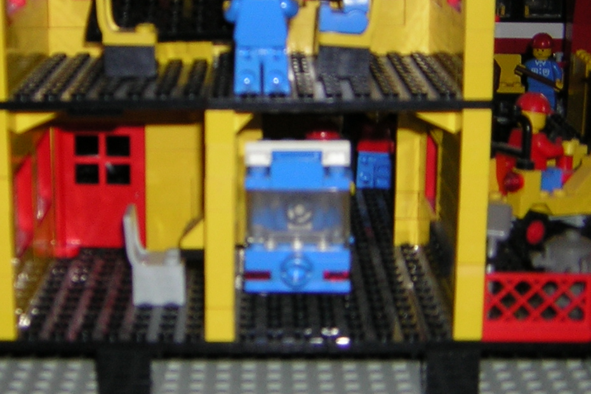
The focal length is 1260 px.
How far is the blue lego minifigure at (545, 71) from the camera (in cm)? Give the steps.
Endpoints: (538, 33), (553, 111)
True size: about 4.4 cm
Size in the image = sqrt((553 - 538)^2 + (111 - 33)^2) = 79 px
Distance = focal length * true size / size in the image = 1260 * 4.4 / 79 = 70.2 cm
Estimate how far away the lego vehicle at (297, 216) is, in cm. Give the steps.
Endpoints: (297, 140), (297, 292)
True size: about 5.0 cm
Size in the image = 292 - 140 = 152 px
Distance = focal length * true size / size in the image = 1260 * 5.0 / 152 = 41.4 cm
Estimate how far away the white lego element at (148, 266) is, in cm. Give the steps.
Endpoints: (132, 204), (147, 306)
True size: about 3.2 cm
Size in the image = sqrt((147 - 132)^2 + (306 - 204)^2) = 103 px
Distance = focal length * true size / size in the image = 1260 * 3.2 / 103 = 39.1 cm
